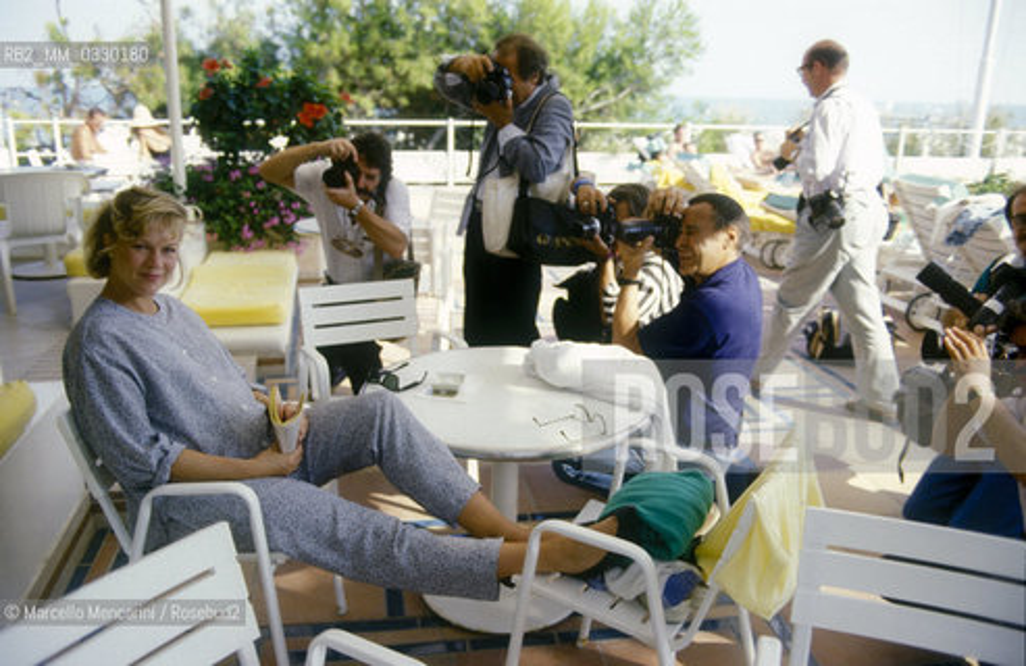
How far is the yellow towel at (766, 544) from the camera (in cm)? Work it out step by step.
Opposite edges: (808, 458), (704, 576)
Real span ≈ 27.1 cm
Span in the image = √((808 − 704)² + (576 − 458)²) = 157 px
Focal length ≈ 730 px
Depth = focal length × real span ÷ span in the image = 730 × 27.1 ÷ 157 = 126.0 cm
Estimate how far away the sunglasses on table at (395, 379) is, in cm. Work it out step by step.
Opposite edges: (369, 387), (426, 370)
Real span ≈ 16.8 cm
Span in the image = √((426 − 369)² + (387 − 370)²) = 59 px
Depth = focal length × real span ÷ span in the image = 730 × 16.8 ÷ 59 = 207.9 cm
